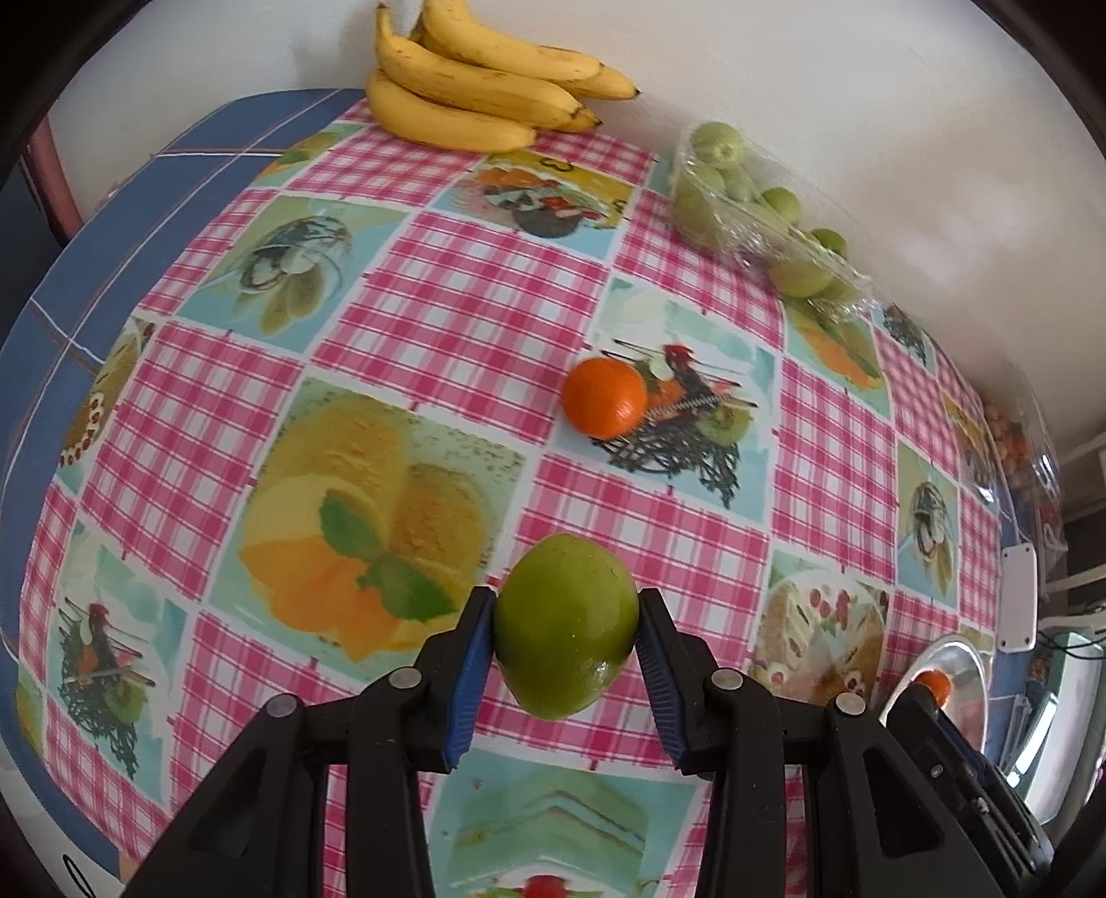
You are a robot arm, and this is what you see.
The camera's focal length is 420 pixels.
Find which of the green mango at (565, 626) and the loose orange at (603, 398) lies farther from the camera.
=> loose orange
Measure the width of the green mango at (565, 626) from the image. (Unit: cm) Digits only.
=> 3.7
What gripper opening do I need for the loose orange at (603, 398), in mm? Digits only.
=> 37
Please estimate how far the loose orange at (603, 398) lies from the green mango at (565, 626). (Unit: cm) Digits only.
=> 10.1
